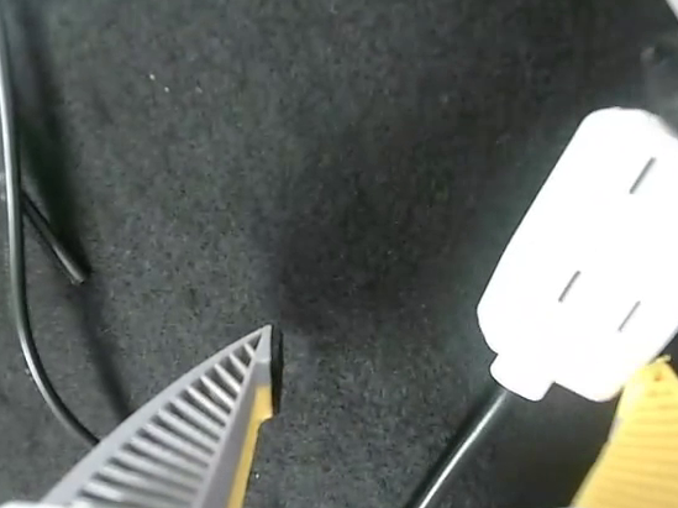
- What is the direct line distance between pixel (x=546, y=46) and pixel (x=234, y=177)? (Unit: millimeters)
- About 69 millimeters apart.
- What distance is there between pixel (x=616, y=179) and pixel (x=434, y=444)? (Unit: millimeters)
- Looks like 73 millimeters.
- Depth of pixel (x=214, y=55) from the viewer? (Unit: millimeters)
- I'd say 120 millimeters.
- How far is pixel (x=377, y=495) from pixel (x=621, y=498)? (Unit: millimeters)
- That's roughly 69 millimeters.
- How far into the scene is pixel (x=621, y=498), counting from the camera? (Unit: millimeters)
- Close to 85 millimeters.
